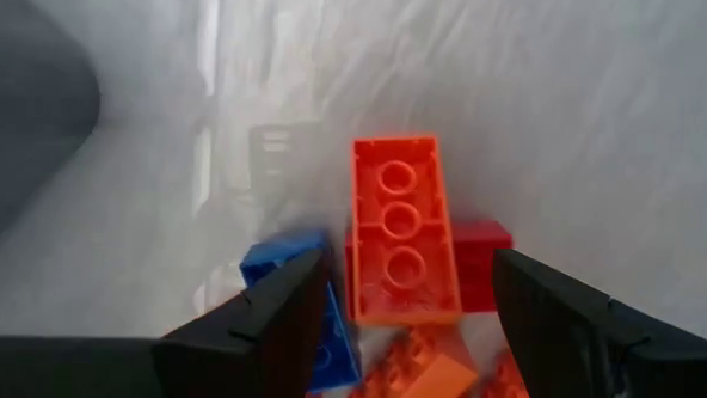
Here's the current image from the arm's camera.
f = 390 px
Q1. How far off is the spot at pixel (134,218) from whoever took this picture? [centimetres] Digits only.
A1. 16.5

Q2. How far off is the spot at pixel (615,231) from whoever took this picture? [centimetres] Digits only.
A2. 16.8

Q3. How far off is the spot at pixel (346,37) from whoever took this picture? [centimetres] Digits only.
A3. 14.6

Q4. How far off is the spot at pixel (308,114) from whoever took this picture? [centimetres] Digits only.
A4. 15.3

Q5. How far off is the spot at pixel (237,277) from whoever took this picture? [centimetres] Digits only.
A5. 17.3

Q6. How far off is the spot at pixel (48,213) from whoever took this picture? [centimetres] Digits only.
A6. 16.4

